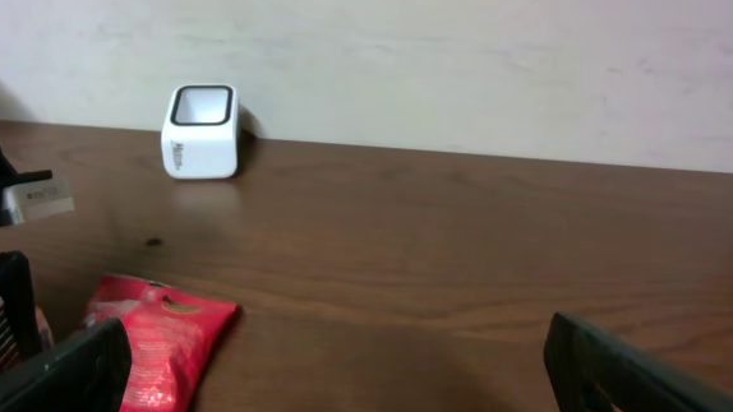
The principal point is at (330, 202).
**Question:** What is the camera-relative position of the white barcode scanner, in cm, with the axes x right, y down, z forward?
**Answer:** (-15.1, -8.1, 47.9)

**Question:** quick one: x, y, z of the red packet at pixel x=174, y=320 from the camera in cm? axes x right, y down, z forward.
**Answer:** (-10.3, 7.8, 27.1)

